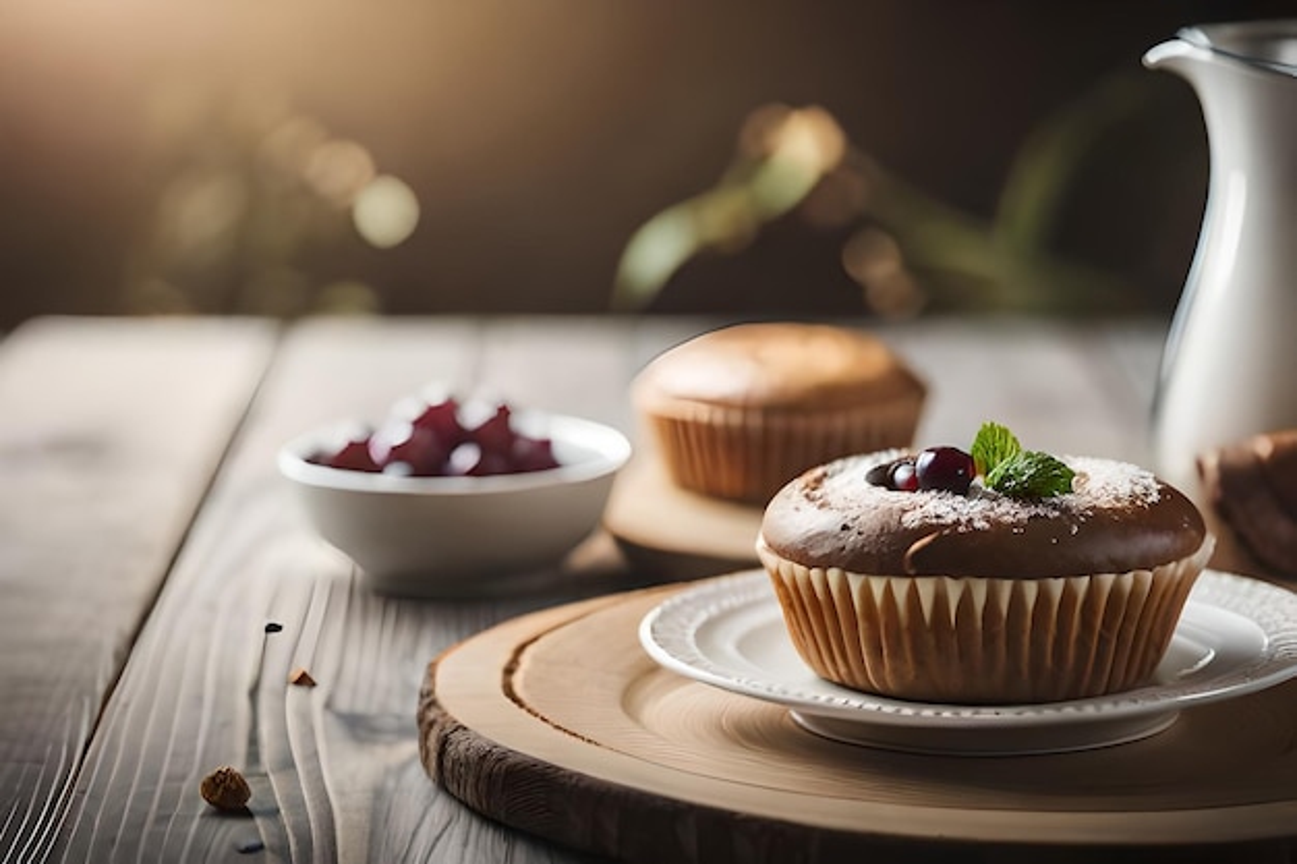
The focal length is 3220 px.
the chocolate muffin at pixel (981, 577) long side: 2.9 inches
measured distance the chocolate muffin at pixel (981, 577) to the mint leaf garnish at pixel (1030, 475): 0.9 inches
